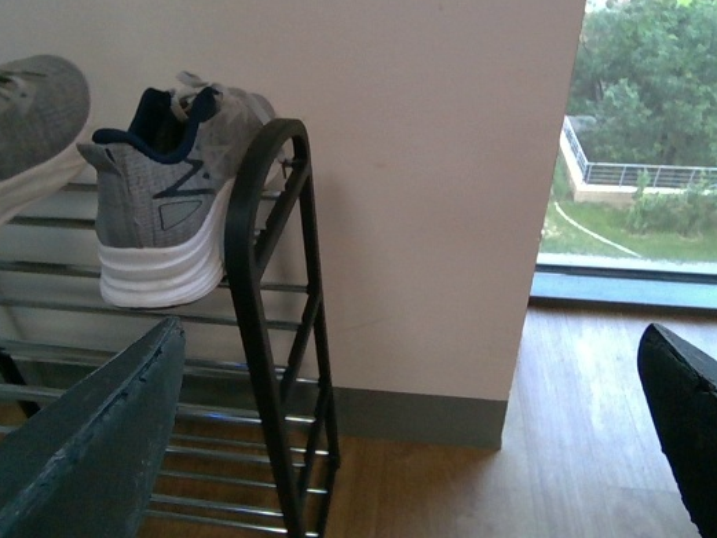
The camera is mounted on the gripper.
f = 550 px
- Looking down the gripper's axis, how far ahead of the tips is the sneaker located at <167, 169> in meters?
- Approximately 0.213 m
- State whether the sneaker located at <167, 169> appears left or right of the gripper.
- Left
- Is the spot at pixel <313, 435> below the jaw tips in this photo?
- Yes
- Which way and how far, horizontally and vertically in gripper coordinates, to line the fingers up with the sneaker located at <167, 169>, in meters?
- Left by 0.126 m, down by 0.068 m
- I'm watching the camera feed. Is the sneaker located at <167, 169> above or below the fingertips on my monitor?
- Above
